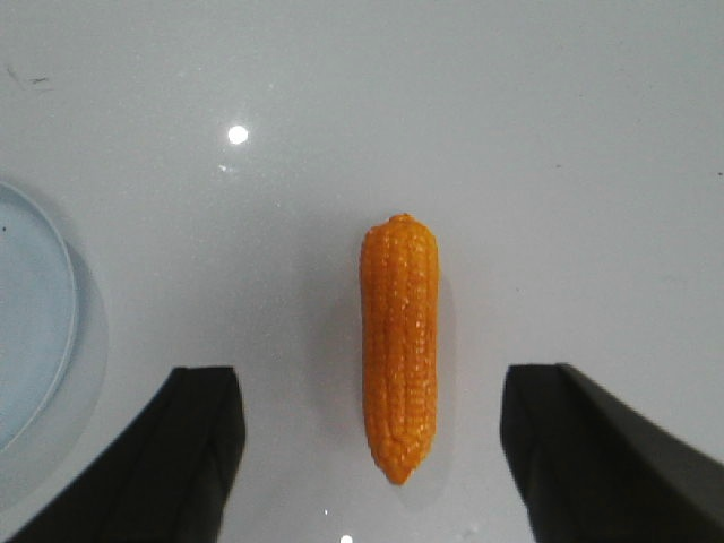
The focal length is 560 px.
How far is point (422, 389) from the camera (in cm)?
28.1
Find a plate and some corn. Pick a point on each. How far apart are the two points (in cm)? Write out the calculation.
Plate: at (39, 293), depth ≈ 33.7 cm
Corn: at (398, 259), depth ≈ 29.0 cm
Offset across the image ≈ 21.4 cm
Depth offset = 33.7 − 29.0 = 4.7 cm
Straight-line distance = √(offset across the image² + depth offset²) = √(21.4² + 4.7²) = 21.9 cm
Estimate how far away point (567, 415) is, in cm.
9.3
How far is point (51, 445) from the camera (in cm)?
31.4
